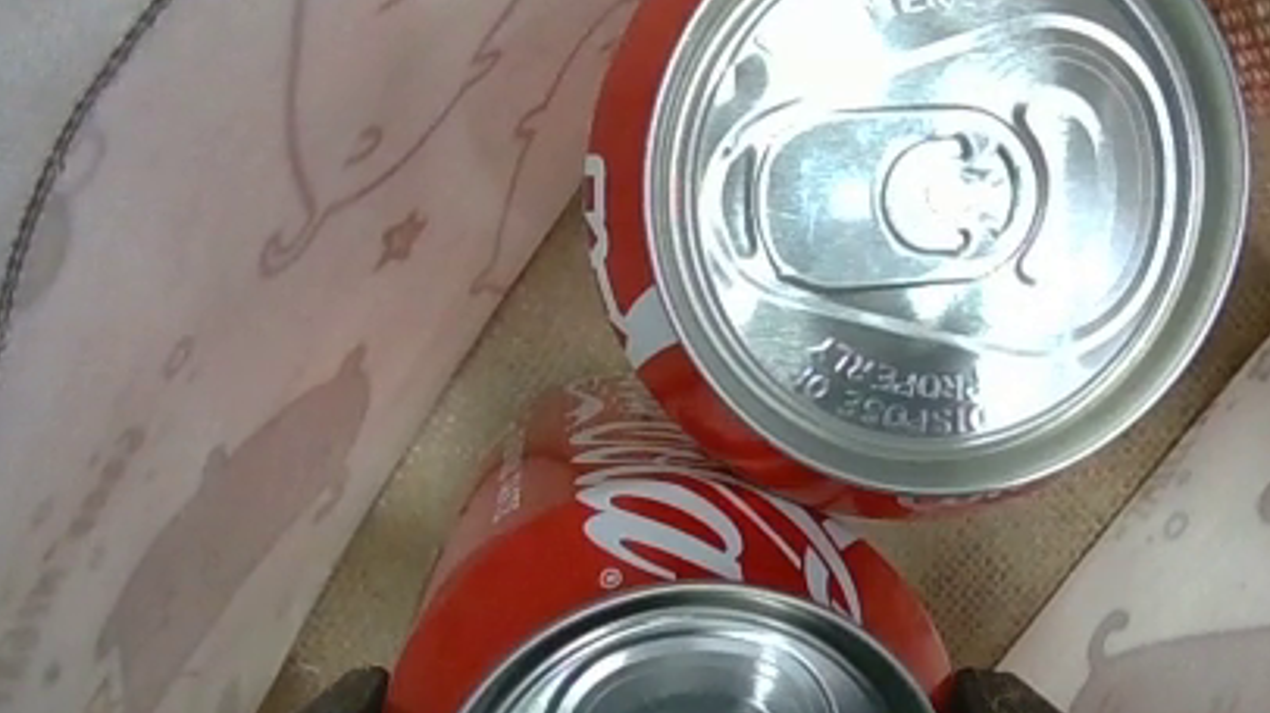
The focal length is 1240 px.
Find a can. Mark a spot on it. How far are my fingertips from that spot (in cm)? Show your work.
Where the fingertips would meet: pixel (681, 691), depth: about 14.9 cm
Can: pixel (914, 198), depth: about 10.6 cm
Forward = object depth - fingertip depth = 10.6 - 14.9 = -4.3 cm
Right of the fingertips: about 2.2 cm
Down from the fingertips: about -4.8 cm
Straight-line distance = sqrt(forward^2 + right^2 + down^2) = sqrt((-4.3)^2 + 2.2^2 + (-4.8)^2) = 6.8 cm
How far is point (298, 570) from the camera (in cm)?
21.9
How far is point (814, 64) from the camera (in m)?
0.103
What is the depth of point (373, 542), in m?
0.232
